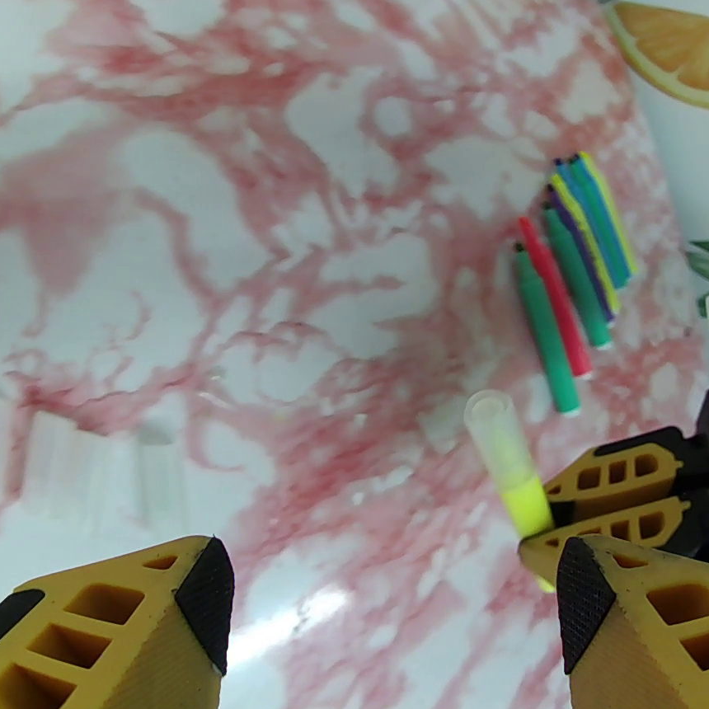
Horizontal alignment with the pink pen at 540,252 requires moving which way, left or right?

Right

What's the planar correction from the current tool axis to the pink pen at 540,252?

Right: 11.6 centimeters, down: 6.0 centimeters

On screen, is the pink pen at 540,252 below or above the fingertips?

Above

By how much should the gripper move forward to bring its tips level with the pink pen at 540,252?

27.1 centimeters

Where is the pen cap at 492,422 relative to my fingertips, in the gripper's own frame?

Right: 3.9 centimeters, down: 2.8 centimeters, forward: 6.7 centimeters

